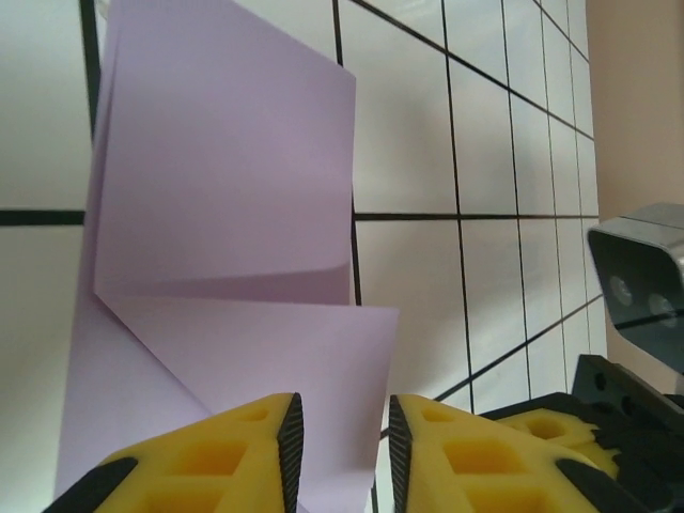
the surface at (93,275) distance from lens:
11 cm
the surface at (93,275) → the surface at (241,78) length:
8 cm
the surface at (490,254) depth value:
29 cm
